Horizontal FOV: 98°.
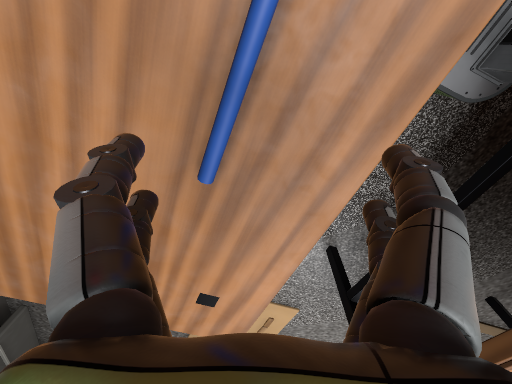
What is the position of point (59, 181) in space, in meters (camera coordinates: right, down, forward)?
(-0.252, -0.013, 0.287)

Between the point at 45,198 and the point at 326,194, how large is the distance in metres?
0.376

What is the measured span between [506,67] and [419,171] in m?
0.904

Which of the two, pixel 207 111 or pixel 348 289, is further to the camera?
pixel 348 289

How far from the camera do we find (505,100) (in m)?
1.007

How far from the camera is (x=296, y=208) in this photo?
302 mm

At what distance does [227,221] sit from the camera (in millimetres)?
318

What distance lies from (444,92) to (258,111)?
0.879 m

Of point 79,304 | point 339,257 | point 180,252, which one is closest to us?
point 79,304

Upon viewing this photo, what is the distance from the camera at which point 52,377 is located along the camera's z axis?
2.8 cm

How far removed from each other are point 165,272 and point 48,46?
0.327 metres

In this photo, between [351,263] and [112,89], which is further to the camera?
[351,263]

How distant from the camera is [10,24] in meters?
0.197

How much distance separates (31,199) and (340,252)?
1.611 m

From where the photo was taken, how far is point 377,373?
0.031 m

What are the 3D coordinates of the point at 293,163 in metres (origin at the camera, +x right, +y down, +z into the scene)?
(0.045, -0.034, 0.266)

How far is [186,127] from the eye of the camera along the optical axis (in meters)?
0.244

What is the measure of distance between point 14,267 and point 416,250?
0.575 metres

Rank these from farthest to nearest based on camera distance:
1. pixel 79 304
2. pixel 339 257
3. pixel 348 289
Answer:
pixel 339 257, pixel 348 289, pixel 79 304

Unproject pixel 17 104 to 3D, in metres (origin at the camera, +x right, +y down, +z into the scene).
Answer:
(-0.250, -0.092, 0.235)

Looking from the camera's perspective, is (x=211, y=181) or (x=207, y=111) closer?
(x=207, y=111)

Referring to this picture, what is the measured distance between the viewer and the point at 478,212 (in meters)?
1.356

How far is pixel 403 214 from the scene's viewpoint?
78 millimetres
